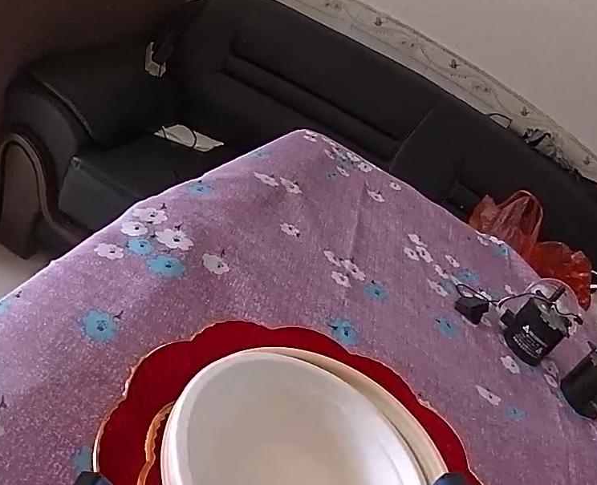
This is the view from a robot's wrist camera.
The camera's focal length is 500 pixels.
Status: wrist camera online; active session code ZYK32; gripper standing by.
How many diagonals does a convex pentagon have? Five diagonals
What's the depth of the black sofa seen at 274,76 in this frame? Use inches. 60.2
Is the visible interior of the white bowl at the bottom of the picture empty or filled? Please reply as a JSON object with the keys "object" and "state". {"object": "white bowl", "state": "empty"}
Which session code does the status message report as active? The active session code is ZYK32.
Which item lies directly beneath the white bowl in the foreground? A red item with a scalloped, gold-coloured edge lies beneath the white bowl.
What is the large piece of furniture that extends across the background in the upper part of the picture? It is a black sofa.
